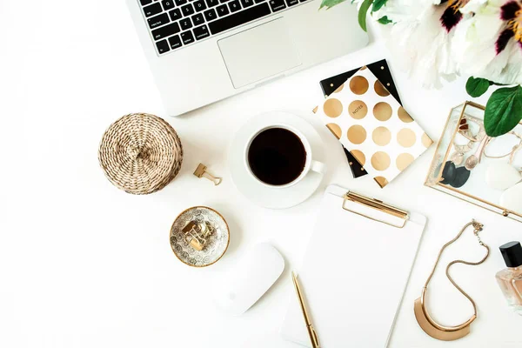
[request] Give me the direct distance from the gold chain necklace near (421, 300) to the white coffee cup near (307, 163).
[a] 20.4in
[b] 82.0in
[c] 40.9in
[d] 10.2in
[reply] d
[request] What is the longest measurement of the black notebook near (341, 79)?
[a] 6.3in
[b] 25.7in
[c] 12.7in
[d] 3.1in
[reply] a
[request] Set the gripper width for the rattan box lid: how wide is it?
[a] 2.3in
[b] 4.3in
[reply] b
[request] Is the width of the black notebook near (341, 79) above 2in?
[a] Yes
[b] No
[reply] a
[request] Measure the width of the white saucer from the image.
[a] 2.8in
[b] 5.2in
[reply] b
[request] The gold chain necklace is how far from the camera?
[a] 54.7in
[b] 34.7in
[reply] b
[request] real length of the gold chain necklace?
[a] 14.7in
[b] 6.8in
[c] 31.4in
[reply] b
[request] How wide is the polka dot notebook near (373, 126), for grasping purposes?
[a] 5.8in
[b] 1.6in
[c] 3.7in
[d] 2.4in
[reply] c
